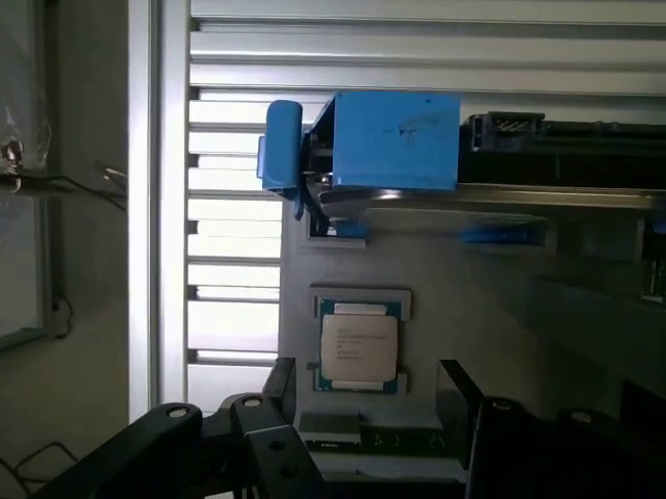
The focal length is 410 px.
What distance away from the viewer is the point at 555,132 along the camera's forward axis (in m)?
0.089

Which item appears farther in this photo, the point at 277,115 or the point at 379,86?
the point at 379,86

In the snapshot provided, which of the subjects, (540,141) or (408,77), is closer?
(540,141)

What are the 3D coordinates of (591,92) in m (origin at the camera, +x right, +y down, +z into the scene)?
(0.153, -0.096, 0.239)

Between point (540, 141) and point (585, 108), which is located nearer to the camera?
point (540, 141)

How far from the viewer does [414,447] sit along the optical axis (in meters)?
0.225

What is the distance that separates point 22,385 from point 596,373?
1.368 meters

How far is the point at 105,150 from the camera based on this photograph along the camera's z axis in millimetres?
1043

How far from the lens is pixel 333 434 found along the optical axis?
0.736 feet

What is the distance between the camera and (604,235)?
0.223 metres

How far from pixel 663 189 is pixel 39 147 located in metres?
1.164

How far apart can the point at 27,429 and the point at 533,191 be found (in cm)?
145.4

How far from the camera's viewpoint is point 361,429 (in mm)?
238

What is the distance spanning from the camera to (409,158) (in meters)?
0.084

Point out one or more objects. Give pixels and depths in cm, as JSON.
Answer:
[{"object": "cpu", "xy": [359, 346], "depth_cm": 22.9}]

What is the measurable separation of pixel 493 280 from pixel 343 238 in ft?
0.304

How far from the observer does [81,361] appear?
1.101 m

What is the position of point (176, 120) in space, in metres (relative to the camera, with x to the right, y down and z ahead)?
(-0.094, -0.081, 0.247)
